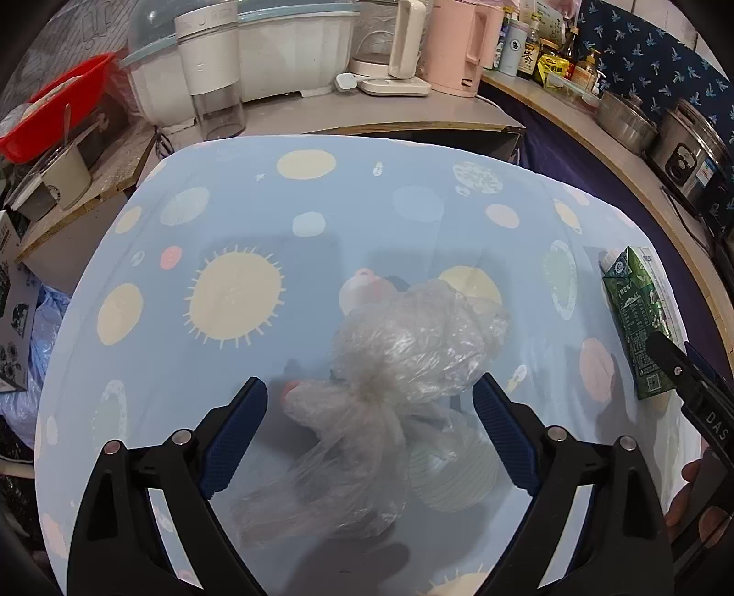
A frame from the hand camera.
How far is the spot at (292, 382) beyond the spot at (363, 321) as seen from the camera in metres? Round it.
0.03 meters
how far between the spot at (541, 130) and the spot at (463, 337)
Use metres. Round it.
0.65 meters
How far off is the spot at (463, 337) from whoever took this picture in metres? Round it.
0.10 meters
Which is farther out, the spot at (541, 130) or the spot at (333, 432)?
The spot at (541, 130)
What's the 3D distance the spot at (455, 482) to the spot at (330, 314) in metres? Round it.
0.11 meters
Report the point-to-point distance between the spot at (333, 432) and the spot at (292, 382). Use metres. Round it.
0.05 meters
From the camera's point of view, which is nearer: the spot at (330, 314) or the spot at (455, 482)?
The spot at (455, 482)
